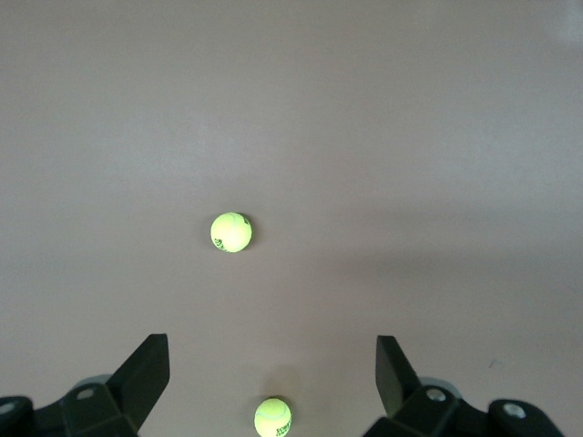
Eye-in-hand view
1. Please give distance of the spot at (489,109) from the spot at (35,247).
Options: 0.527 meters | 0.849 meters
0.849 meters
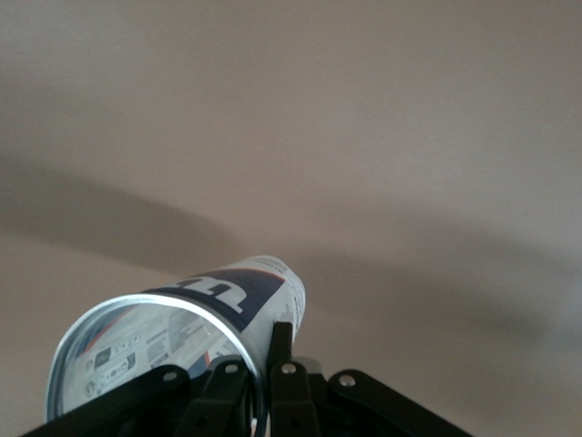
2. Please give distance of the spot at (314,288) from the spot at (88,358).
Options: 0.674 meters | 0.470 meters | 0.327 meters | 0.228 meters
0.327 meters
